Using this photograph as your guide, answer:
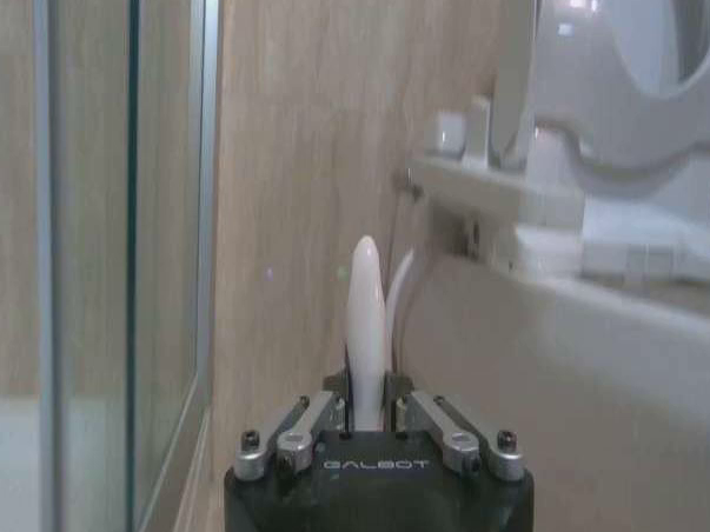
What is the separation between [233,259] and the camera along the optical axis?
75.5 cm

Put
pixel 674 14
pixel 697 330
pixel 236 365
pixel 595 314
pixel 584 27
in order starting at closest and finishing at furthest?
1. pixel 697 330
2. pixel 595 314
3. pixel 584 27
4. pixel 674 14
5. pixel 236 365

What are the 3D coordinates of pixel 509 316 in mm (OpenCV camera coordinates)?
(173, 42, 429)

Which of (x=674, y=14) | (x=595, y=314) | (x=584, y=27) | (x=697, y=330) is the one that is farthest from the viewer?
(x=674, y=14)

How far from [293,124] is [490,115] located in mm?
385

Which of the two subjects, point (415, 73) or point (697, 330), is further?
point (415, 73)

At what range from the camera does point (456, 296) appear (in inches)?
20.64

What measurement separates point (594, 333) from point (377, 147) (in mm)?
540

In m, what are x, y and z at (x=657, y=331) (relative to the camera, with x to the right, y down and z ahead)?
(0.250, 0.040, 0.312)

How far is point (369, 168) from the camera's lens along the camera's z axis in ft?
2.624

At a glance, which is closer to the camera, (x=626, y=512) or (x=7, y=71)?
(x=626, y=512)

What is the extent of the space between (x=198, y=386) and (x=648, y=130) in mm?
790

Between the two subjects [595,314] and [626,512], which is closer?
[626,512]

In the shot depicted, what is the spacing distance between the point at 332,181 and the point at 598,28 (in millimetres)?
478

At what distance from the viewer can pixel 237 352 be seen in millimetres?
753

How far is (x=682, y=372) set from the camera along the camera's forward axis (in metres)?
0.291

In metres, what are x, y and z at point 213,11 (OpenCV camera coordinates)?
(-0.265, -0.358, 0.708)

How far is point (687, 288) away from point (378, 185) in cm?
52.0

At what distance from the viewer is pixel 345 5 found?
30.17 inches

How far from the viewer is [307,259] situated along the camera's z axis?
2.561ft

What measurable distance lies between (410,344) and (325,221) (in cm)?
27.6

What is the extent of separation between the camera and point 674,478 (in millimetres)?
284

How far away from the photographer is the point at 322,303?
801mm
